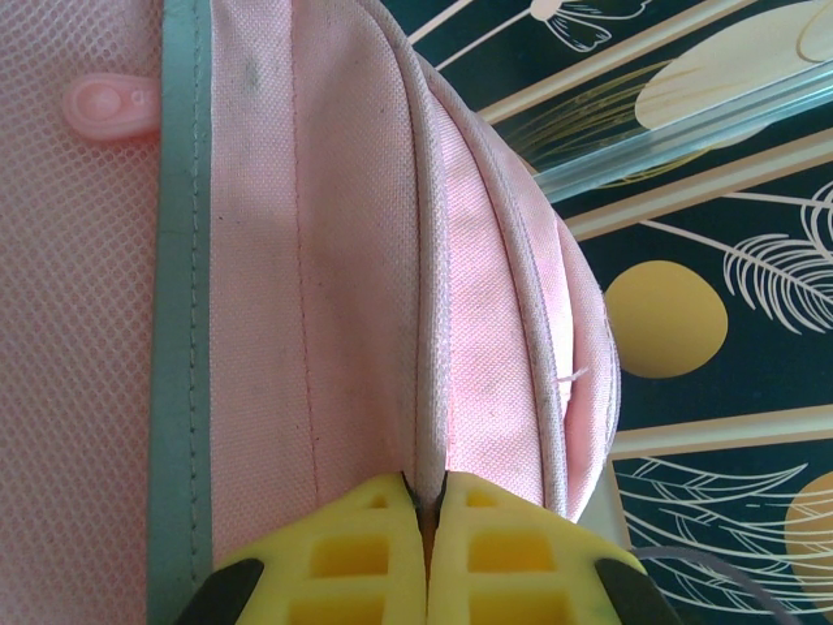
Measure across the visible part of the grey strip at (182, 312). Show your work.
Physical size ≈ 1.0 cm
Endpoints: (154, 312), (208, 312)
Size in pixels = 208 - 154 = 54 px
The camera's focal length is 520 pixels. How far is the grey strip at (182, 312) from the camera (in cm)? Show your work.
Distance from the camera = focal length × physical size / size in pixels = 520 × 1.0 / 54 = 9.6 cm
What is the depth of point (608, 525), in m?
0.785
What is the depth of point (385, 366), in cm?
10.3
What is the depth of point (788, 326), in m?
0.691
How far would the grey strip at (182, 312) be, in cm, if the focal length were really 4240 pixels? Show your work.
Distance from the camera = focal length × physical size / size in pixels = 4240 × 1.0 / 54 = 78.5 cm
